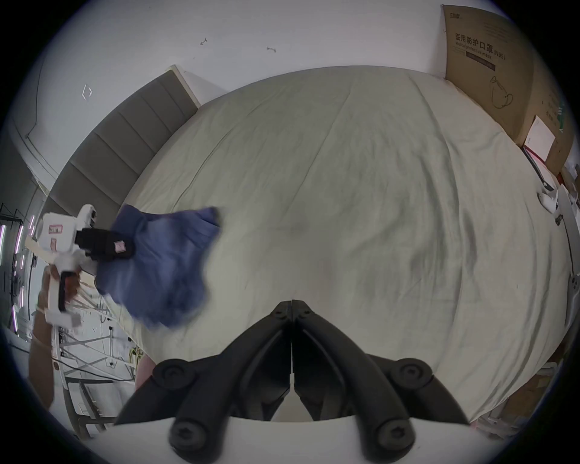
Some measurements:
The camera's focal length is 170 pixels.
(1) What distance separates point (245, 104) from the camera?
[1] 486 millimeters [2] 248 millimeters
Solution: 1
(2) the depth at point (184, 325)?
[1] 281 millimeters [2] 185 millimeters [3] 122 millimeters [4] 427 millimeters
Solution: 2
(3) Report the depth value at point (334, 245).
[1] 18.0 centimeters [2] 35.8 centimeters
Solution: 1
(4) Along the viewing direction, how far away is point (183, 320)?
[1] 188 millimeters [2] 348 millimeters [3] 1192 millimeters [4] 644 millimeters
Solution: 1
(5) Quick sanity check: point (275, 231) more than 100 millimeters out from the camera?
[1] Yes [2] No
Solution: 1
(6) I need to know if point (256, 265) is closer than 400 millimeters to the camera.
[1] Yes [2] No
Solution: 1
